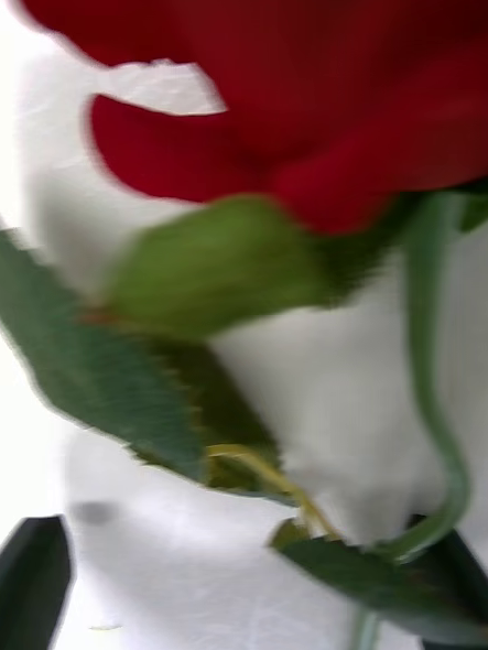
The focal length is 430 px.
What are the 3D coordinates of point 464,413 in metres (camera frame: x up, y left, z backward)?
(-0.019, -0.048, -0.094)

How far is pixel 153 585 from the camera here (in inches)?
4.53

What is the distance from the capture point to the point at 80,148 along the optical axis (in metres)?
0.09

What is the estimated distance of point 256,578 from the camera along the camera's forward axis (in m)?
0.11

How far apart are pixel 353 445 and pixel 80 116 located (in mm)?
93

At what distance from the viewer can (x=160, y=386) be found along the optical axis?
0.10 m

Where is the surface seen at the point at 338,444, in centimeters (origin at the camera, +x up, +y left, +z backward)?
(-2.7, -2.2, -10.0)

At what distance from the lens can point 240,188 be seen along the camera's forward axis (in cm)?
9.6

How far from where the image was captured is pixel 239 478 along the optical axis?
109 millimetres

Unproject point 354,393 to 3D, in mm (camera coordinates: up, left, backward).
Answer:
(-15, -24, -97)

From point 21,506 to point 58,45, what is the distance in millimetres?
110

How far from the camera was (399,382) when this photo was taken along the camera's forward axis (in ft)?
0.31

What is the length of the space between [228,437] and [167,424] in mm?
16

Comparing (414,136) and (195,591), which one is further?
(195,591)

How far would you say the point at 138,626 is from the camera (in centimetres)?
11.9

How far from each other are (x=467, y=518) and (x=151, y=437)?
75 mm

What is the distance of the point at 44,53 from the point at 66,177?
0.03 meters

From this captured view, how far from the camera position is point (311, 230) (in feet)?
0.31

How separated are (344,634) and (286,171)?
0.12 metres
